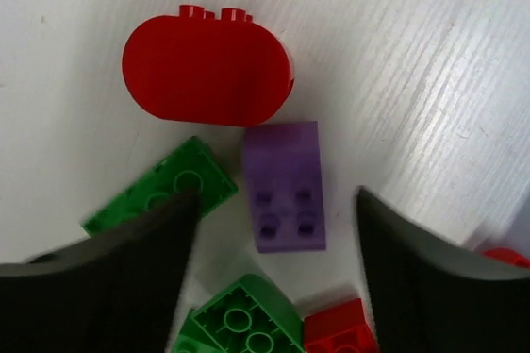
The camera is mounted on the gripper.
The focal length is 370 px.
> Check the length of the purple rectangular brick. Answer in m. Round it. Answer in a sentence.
Based on the photo, the length of the purple rectangular brick is estimated at 0.06 meters.
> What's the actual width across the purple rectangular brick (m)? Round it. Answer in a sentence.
The estimated width of the purple rectangular brick is 0.03 meters.
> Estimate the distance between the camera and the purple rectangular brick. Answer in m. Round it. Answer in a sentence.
The picture puts the purple rectangular brick at a depth of 0.15 meters.
